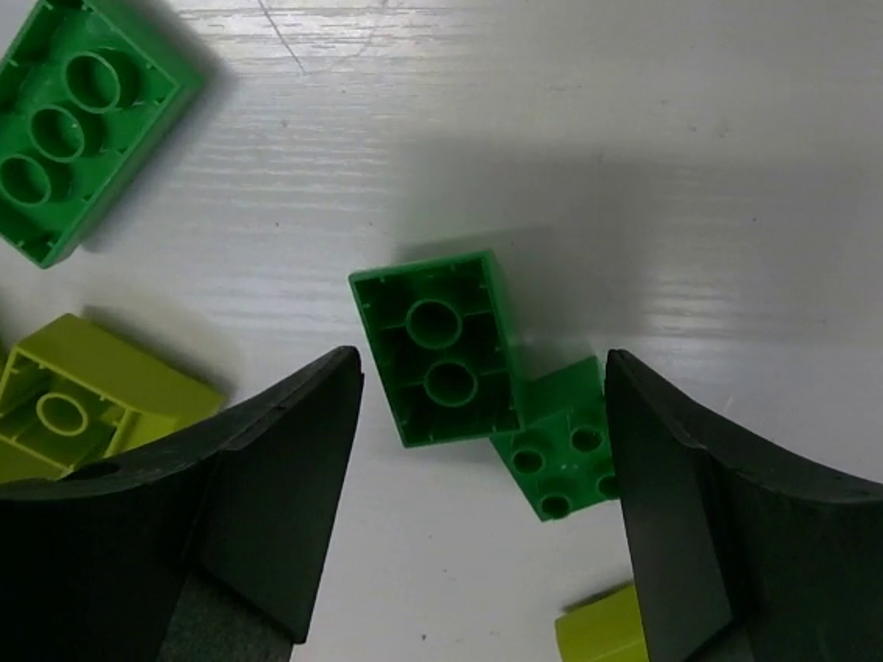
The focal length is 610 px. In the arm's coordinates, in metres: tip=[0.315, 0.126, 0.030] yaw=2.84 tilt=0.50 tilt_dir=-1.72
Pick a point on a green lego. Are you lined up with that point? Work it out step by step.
Green lego: pixel (436, 320)
Going straight down, the gripper lands at: (480, 362)
Offset right in the picture ≈ -0.010 m
Offset up in the picture ≈ 0.012 m
Picture right, in the arm's axes = (cos(yaw), sin(yaw)) = (cos(2.84), sin(2.84)) = (-0.955, 0.297)
Picture up, in the arm's axes = (-sin(yaw), cos(yaw)) = (-0.297, -0.955)
Move = offset right × picture right + offset up × picture up = -0.010 × (-0.955, 0.297) + 0.012 × (-0.297, -0.955) = (0.006, -0.014) m
Goal = tip + move = (0.315, 0.126) + (0.006, -0.014) = (0.321, 0.112) m
Distance to move = √(0.006² + (-0.014)²) = 0.015 m
Lined up (within 0.02 m)? 0.015 < 0.02, so yes
